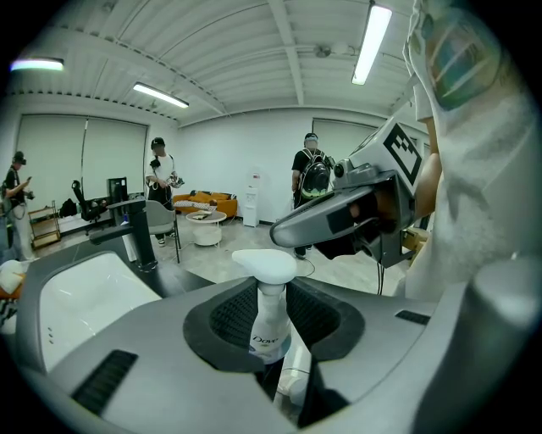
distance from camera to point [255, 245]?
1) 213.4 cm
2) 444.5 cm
1
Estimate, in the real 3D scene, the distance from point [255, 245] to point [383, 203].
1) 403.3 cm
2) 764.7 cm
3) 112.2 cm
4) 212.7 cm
4
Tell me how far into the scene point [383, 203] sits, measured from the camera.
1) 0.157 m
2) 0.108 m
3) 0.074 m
2
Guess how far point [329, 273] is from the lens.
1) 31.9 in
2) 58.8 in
2
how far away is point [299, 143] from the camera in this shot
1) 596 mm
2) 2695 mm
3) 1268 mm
2
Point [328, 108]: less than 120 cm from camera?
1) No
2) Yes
1
